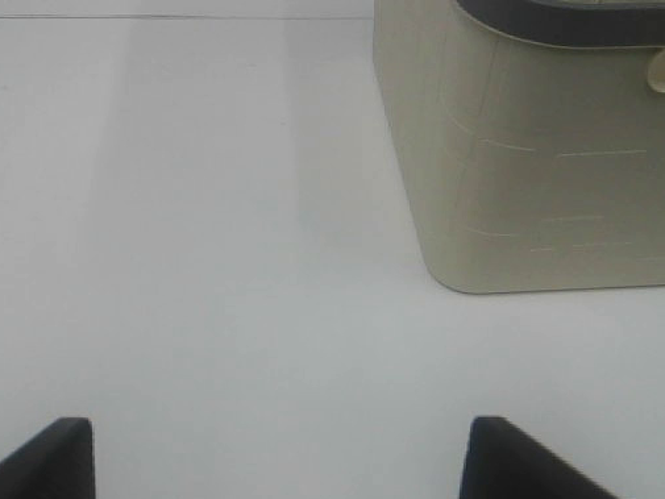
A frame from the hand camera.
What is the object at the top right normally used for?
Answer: Holding or storing things
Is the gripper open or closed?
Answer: The gripper is open, with its two fingers well apart.
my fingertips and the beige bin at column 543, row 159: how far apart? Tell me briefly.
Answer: My estimate: 28.2 centimetres.
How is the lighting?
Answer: The lighting is soft and even, with only faint shadows.
